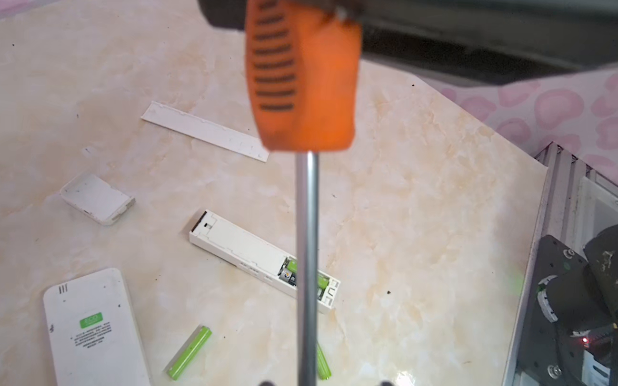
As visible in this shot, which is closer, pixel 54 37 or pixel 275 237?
pixel 275 237

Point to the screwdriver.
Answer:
(307,249)

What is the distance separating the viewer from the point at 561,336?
0.347 meters

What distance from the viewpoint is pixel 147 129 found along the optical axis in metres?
0.387

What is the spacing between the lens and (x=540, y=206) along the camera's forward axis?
0.480m

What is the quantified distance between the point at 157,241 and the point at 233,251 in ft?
0.255

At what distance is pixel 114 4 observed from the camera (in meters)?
0.489

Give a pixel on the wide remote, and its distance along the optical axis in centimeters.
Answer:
[101,367], 23.9 centimeters

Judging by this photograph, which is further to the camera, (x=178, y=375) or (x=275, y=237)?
(x=275, y=237)

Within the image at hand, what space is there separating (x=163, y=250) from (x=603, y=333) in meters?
0.521

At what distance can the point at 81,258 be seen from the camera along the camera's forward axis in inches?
11.57

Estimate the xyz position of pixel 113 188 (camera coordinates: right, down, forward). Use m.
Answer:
(-0.198, -0.002, 0.336)

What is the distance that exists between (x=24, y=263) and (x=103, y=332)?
0.099 metres

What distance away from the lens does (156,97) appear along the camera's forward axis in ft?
1.365

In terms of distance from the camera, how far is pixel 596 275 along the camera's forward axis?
308 millimetres

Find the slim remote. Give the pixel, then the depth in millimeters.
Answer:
[244, 254], 306 millimeters

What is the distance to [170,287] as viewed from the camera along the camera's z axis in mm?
298

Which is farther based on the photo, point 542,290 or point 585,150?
point 585,150

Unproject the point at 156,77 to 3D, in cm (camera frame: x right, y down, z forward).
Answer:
(-19.5, -13.7, 43.3)

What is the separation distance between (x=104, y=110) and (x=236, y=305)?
0.266 meters
